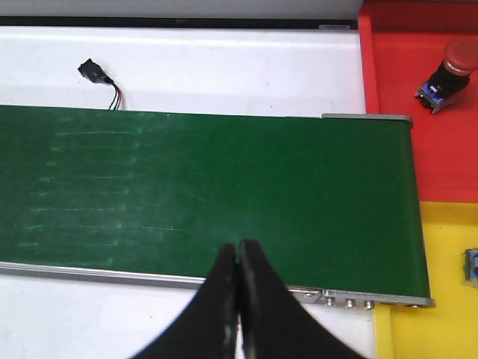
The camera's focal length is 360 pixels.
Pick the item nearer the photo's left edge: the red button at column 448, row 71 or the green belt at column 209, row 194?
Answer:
The green belt.
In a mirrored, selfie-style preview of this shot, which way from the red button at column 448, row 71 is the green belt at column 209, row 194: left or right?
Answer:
Right.
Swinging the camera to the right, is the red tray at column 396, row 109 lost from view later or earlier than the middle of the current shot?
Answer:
Later.
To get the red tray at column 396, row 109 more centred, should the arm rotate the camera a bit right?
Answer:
Yes.
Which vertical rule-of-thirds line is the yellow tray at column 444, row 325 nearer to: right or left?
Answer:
Right.
